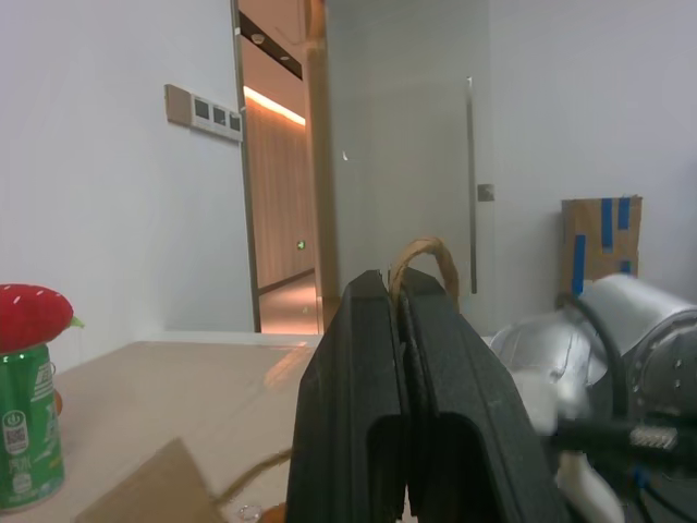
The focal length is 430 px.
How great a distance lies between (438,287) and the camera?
8.2 cm

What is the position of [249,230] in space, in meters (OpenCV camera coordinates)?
(-0.310, -0.093, 1.350)

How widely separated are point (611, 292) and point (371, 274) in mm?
229

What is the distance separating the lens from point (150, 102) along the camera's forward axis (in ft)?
3.04

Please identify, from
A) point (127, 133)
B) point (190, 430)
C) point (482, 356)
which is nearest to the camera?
point (482, 356)

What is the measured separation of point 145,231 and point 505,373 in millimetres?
962

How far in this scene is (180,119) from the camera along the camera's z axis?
1.02 meters

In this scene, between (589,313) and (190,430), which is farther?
(190,430)

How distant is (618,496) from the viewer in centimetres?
19.5

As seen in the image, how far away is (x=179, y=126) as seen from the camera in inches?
39.87

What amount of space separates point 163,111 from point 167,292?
408 mm

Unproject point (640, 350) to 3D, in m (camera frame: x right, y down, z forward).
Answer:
(0.155, 0.048, 0.226)

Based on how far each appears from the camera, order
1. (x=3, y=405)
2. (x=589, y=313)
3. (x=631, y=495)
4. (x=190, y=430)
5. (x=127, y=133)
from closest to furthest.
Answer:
(x=631, y=495) < (x=589, y=313) < (x=3, y=405) < (x=190, y=430) < (x=127, y=133)

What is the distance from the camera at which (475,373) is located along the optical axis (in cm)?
6.4

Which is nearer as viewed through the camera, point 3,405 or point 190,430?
point 3,405

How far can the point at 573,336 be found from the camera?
237 mm

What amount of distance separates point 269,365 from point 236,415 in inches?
7.45

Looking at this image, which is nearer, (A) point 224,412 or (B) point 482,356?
(B) point 482,356

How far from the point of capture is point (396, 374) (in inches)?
2.52

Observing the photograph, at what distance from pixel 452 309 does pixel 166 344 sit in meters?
0.88

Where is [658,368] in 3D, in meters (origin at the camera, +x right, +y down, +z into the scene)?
(0.162, 0.057, 0.223)

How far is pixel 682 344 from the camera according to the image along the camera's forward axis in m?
0.22

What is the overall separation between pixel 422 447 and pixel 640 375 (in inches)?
8.61
